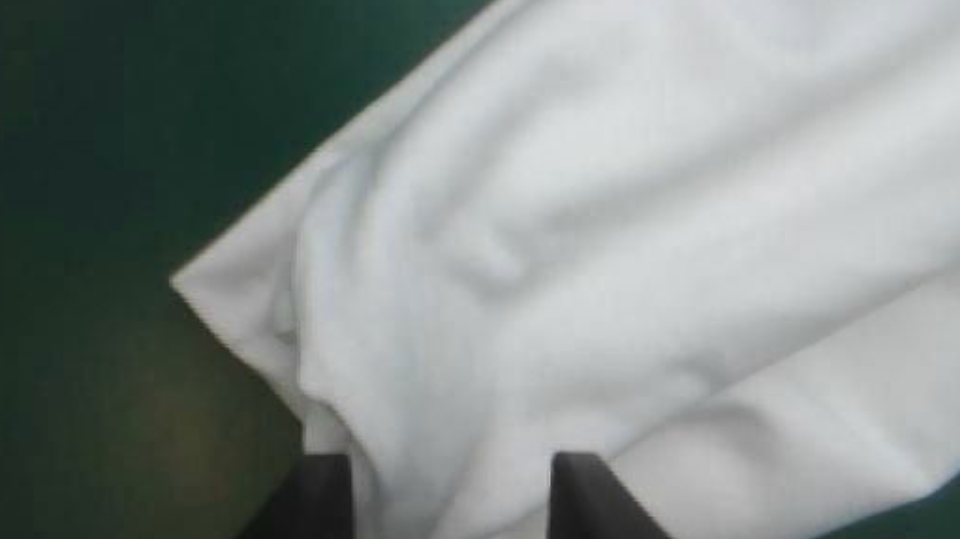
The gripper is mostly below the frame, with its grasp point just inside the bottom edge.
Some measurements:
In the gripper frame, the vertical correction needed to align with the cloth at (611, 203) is two centimetres up.
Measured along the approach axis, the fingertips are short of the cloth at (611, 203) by seven centimetres.
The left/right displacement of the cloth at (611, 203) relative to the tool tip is three centimetres to the right.
